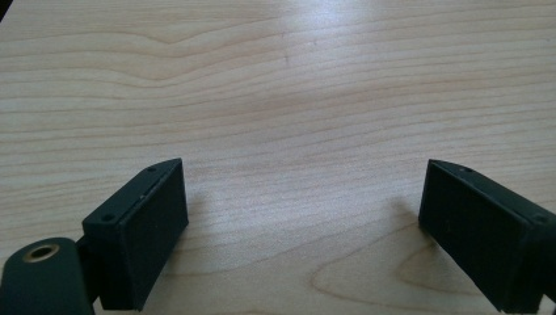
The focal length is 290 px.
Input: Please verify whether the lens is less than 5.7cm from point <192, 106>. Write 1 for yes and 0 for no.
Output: 0
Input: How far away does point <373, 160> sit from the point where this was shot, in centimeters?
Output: 11.2cm
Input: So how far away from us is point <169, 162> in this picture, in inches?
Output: 3.4in
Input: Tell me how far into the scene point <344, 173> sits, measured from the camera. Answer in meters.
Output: 0.110m
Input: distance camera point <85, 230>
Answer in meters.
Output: 0.060m
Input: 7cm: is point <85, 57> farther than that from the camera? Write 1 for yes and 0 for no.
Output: 1
